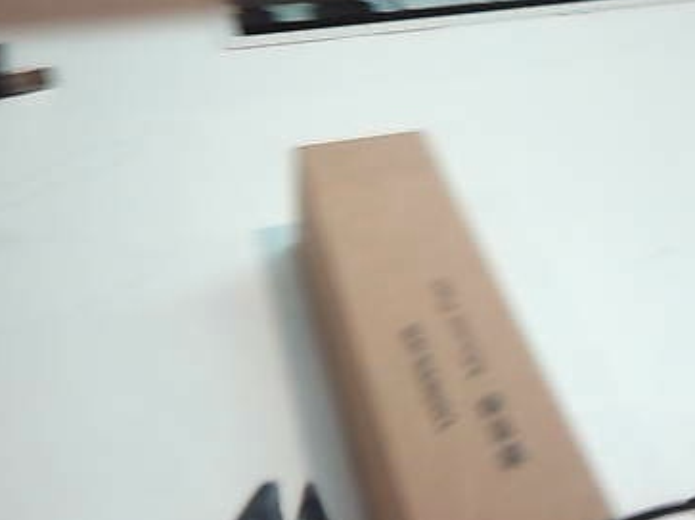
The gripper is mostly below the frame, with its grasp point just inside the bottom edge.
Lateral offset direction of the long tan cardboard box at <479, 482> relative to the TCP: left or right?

right

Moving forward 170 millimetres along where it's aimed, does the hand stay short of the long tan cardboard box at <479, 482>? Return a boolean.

false

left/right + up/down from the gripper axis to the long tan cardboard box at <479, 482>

42 millimetres right, 146 millimetres down

